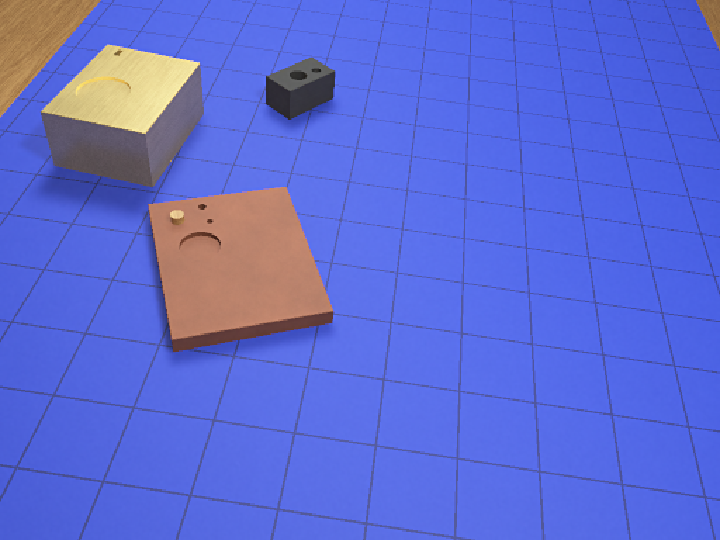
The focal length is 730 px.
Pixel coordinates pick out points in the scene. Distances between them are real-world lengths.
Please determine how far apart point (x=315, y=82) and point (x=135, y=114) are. approx. 20.1cm
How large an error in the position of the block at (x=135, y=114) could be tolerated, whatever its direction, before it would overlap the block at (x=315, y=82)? approx. 6.7cm
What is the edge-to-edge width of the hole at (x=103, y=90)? approx. 4.9cm
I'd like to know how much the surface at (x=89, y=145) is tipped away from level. approx. 90 deg
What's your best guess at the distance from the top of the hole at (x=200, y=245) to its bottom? approx. 0.4cm
